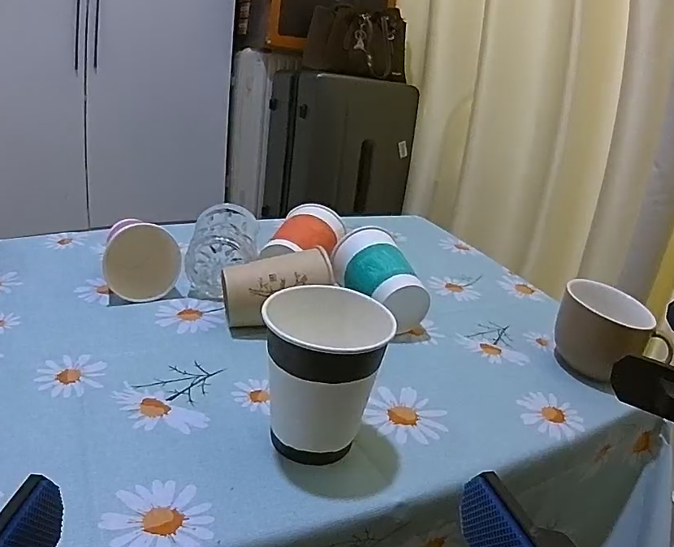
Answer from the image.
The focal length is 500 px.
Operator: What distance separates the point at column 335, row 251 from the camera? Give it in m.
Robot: 0.495 m
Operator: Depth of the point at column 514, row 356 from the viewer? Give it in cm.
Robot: 45.4 cm
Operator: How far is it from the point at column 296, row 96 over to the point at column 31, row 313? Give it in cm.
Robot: 115.2 cm
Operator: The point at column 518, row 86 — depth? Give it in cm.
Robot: 119.1 cm
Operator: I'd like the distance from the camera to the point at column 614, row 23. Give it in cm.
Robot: 87.3 cm
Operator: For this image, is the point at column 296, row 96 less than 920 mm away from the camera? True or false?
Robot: false
